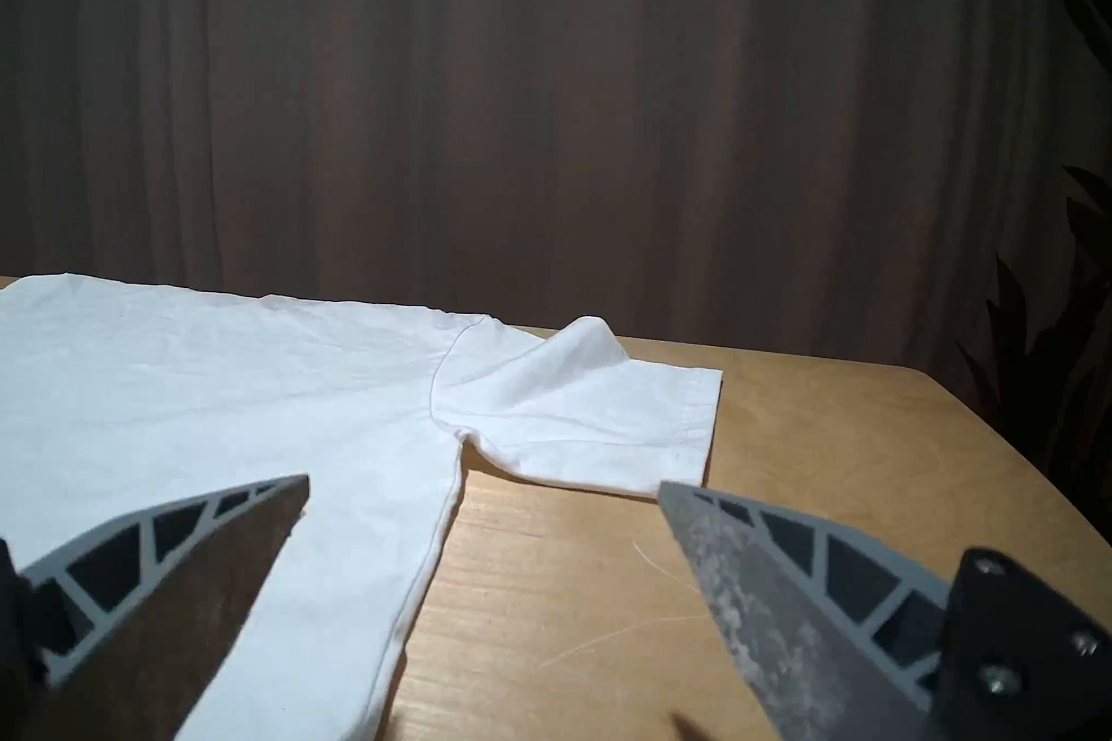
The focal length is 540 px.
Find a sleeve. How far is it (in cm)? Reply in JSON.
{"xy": [562, 411], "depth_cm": 32.7}
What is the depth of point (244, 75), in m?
0.99
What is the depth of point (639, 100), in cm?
90.0
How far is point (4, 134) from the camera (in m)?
1.09
